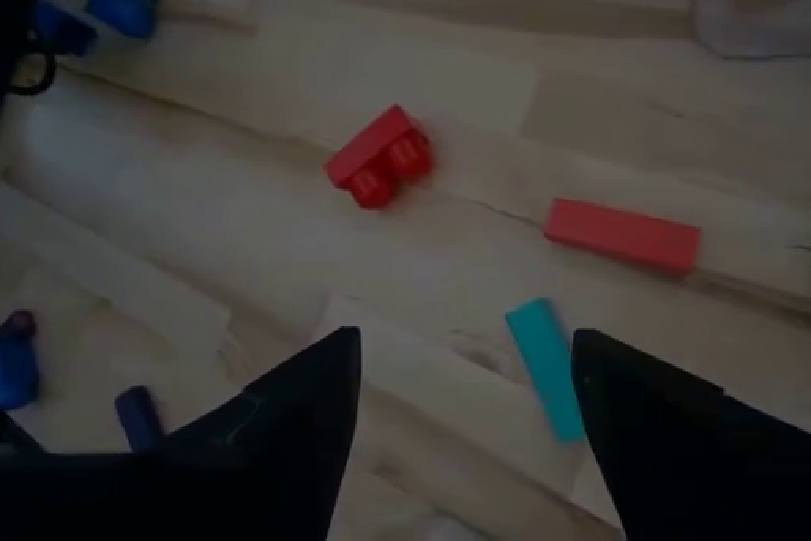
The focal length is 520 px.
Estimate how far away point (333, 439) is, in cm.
8.4
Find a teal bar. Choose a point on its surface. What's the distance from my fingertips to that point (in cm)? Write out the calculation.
Where the fingertips would meet: pixel (472, 346), depth ≈ 10.9 cm
Teal bar: pixel (546, 366), depth ≈ 28.2 cm
Ahead = object depth − fingertip depth = 28.2 − 10.9 = 17.3 cm
Right of the fingertips ≈ 5.7 cm
Down from the fingertips ≈ 4.0 cm
Distance = √(ahead² + right² + down²) = √(17.3² + 5.7² + 4.0²) = 18.6 cm
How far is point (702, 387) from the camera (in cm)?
7.8
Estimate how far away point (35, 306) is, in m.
0.495
